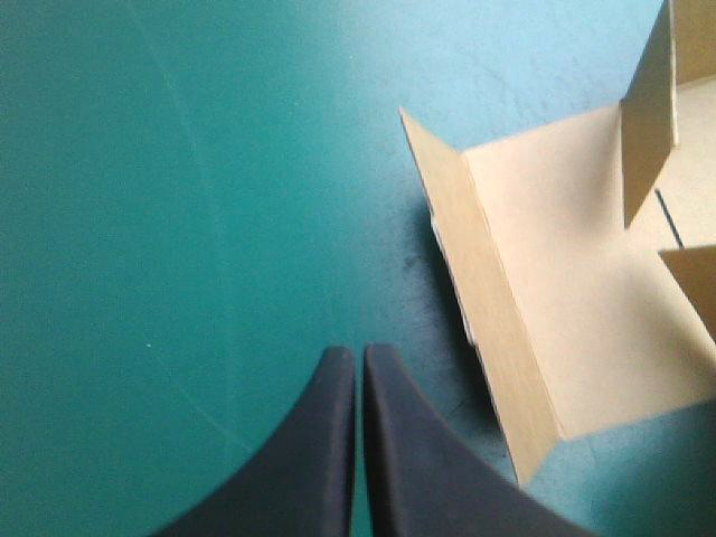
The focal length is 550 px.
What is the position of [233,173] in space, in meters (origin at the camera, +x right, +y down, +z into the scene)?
(-0.080, -0.045, 0.369)

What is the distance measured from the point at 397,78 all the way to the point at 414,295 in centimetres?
14.7

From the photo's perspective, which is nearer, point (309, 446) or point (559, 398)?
point (309, 446)

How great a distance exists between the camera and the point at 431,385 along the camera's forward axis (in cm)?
32.6

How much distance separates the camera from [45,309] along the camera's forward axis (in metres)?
0.362

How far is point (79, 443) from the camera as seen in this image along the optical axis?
339mm

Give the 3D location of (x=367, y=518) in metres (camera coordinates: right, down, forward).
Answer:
(0.008, 0.157, 0.314)

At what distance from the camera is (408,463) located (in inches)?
2.89

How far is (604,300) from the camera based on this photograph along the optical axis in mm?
322

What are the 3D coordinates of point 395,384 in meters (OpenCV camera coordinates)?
(0.007, 0.025, 0.097)

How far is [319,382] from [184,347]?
26.9 centimetres

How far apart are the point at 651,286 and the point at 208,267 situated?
267 mm

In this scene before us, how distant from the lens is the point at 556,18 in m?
0.370

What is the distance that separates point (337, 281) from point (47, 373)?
191mm

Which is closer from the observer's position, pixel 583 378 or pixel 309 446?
pixel 309 446

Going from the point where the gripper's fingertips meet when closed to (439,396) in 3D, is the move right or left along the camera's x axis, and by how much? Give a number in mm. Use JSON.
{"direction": "right", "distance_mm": 49}

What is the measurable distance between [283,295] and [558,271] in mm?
167

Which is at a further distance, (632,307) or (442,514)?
(632,307)

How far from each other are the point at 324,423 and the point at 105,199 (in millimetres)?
338

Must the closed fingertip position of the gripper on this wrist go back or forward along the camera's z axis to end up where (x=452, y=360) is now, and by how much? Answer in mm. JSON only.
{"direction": "forward", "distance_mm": 207}

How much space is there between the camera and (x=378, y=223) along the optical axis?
35.1 cm

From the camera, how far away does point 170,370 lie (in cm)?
34.3

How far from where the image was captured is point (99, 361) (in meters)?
0.349

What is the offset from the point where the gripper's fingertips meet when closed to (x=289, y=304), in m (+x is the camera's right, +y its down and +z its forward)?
(-0.041, 0.008, 0.224)

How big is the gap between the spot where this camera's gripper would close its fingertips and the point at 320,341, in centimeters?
22.0
